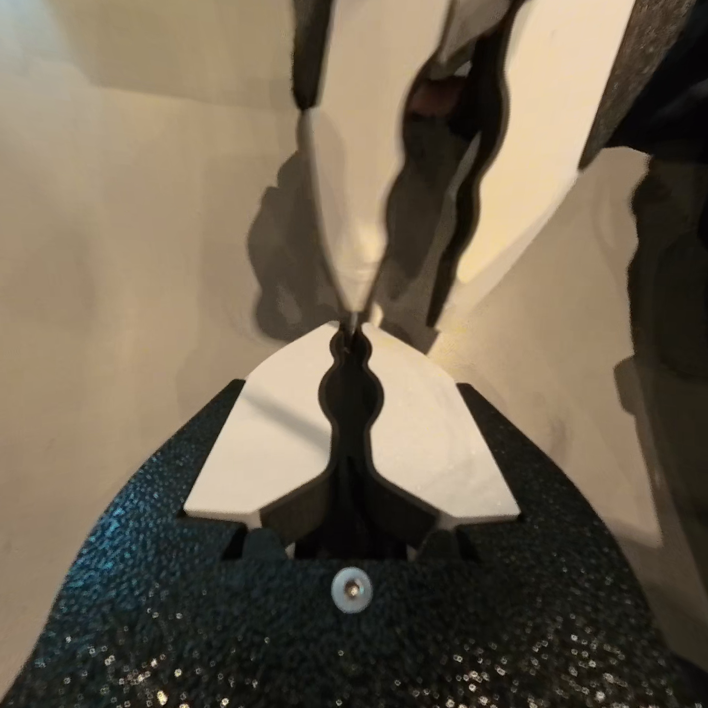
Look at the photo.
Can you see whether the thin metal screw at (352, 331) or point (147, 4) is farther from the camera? Point (147, 4)
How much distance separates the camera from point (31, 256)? 0.142 m
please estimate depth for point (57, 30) 0.173 m
